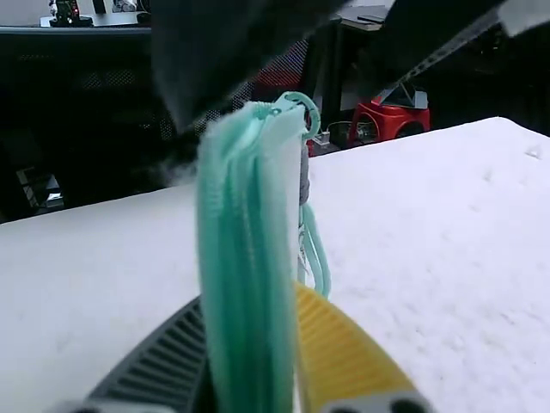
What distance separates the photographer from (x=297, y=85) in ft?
2.075

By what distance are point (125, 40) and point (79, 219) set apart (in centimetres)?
21.5

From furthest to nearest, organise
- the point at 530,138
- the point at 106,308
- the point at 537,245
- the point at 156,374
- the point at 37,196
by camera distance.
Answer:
the point at 37,196
the point at 530,138
the point at 537,245
the point at 106,308
the point at 156,374

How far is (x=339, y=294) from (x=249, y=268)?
0.268m

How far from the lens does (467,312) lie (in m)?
0.332

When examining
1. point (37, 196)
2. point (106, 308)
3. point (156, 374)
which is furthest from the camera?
point (37, 196)

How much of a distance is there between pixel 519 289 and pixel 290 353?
33.9cm

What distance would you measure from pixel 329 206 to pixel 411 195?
0.349 ft

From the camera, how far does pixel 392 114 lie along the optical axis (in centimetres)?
172.1

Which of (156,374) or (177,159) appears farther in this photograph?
(177,159)

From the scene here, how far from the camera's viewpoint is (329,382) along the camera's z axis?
88 mm

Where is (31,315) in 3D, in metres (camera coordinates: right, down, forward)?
(-0.211, 0.093, 0.335)

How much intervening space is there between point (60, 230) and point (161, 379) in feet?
1.350

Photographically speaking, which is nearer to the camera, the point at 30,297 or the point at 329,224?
the point at 30,297

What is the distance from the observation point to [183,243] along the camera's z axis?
413 mm

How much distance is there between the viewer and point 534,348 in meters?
0.302

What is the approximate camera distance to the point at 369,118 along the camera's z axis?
6.191 ft

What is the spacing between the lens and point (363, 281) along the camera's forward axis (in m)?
0.365

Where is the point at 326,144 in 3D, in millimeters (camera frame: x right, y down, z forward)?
(309, -378, 2353)

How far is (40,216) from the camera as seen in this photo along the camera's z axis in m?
0.456

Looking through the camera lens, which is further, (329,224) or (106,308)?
(329,224)

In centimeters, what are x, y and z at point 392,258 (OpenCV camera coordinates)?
(11.7, 5.1, 39.0)

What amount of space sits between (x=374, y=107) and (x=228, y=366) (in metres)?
1.834
